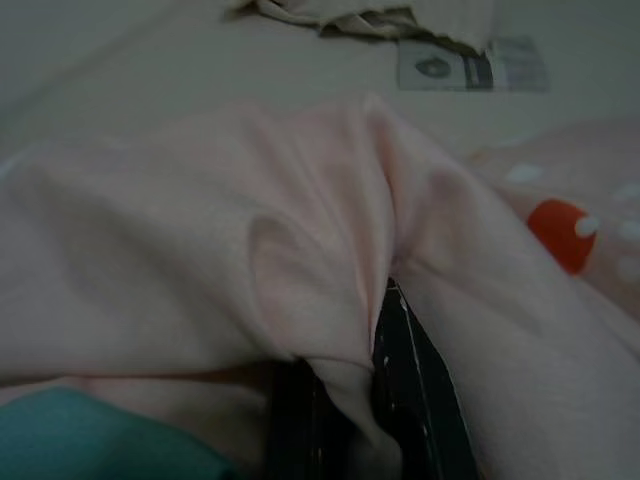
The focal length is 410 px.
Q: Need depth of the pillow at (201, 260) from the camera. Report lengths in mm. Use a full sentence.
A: The pillow at (201, 260) has a depth from the camera of 70 mm.
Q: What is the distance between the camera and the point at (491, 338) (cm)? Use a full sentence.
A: The camera is separated from the point at (491, 338) by 7.7 cm.
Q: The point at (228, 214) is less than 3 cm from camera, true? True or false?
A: false
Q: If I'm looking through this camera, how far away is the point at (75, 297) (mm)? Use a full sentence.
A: Seen from the camera, the point at (75, 297) lies at a depth of 86 mm.
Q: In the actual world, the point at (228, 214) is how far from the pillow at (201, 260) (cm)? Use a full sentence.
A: Taking depth into account, the point at (228, 214) and the pillow at (201, 260) are 1.0 cm apart.
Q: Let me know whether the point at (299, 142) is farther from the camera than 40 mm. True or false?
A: true
